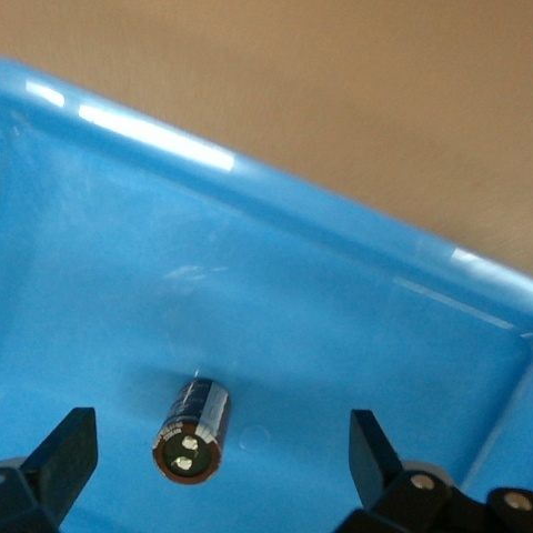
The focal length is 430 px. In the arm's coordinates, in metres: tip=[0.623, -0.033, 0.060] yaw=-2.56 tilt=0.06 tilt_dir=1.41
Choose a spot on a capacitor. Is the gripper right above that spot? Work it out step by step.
Capacitor: pixel (190, 430)
Where the gripper would land: (235, 372)
Gap right in the picture ≈ -0.016 m
Gap up in the picture ≈ -0.008 m
Picture right, in the arm's axes = (cos(yaw), sin(yaw)) = (cos(-2.56), sin(-2.56)) = (-0.836, -0.549)
Picture up, in the arm's axes = (-sin(yaw), cos(yaw)) = (0.549, -0.836)
Move = gap right * picture right + gap up * picture up = -0.016 * (-0.836, -0.549) + (-0.008) * (0.549, -0.836) = (0.009, 0.015) m
Target = tip + move = (0.623, -0.033) + (0.009, 0.015) = (0.632, -0.018) m
Length of the move = sqrt(0.009^2 + 0.015^2) = 0.017 m
Lined up (within 0.02 m)? 0.017 < 0.02, so yes
